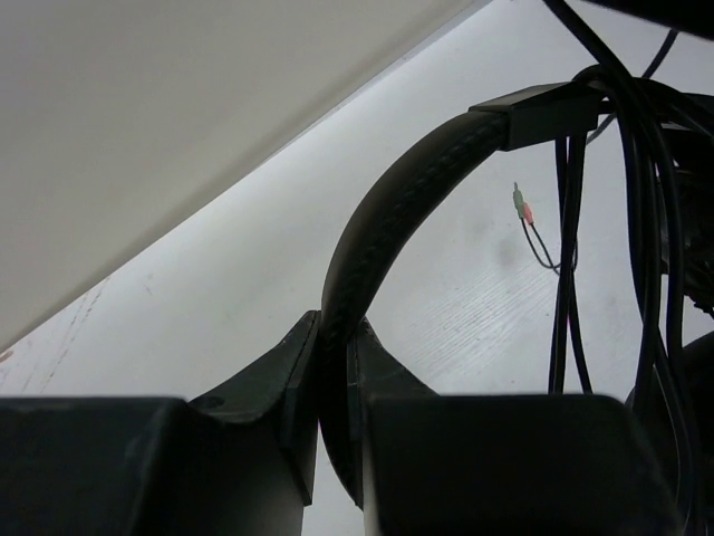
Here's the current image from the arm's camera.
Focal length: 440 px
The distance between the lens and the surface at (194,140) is 56.9 centimetres.
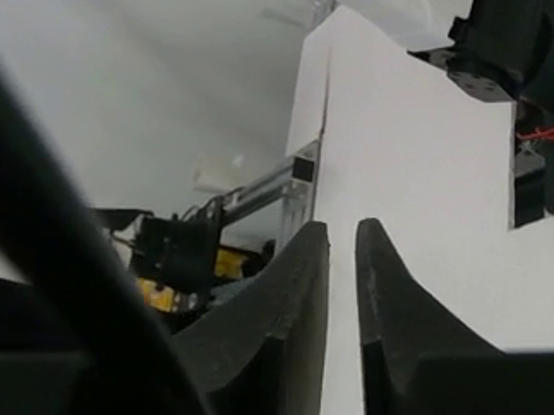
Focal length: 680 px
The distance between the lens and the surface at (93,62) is 133.6 centimetres.
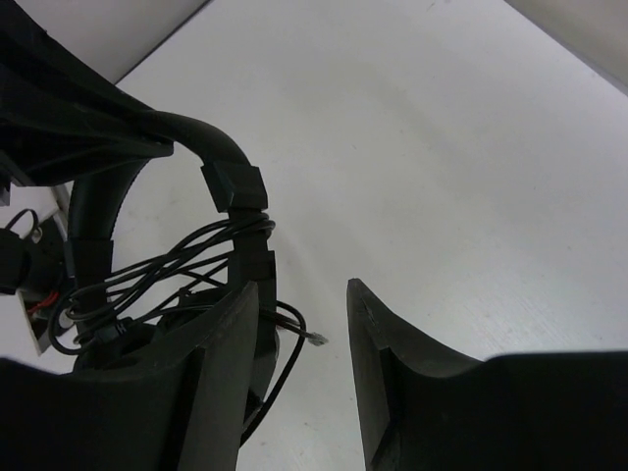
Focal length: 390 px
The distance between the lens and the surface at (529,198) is 44.1 centimetres.
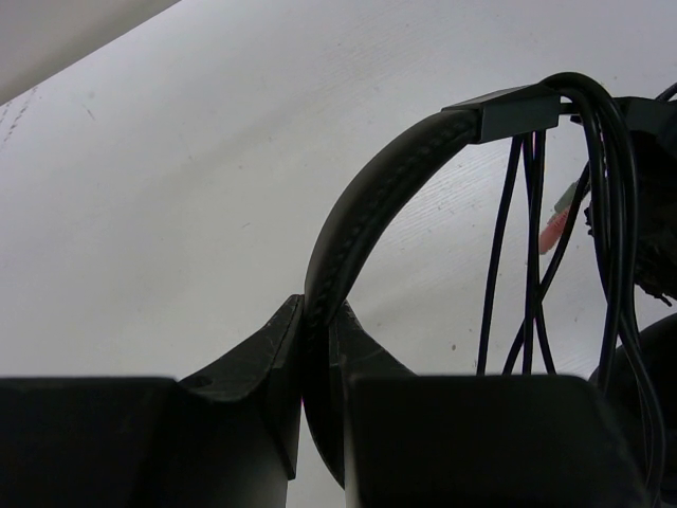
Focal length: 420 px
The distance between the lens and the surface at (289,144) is 45.1 centimetres.
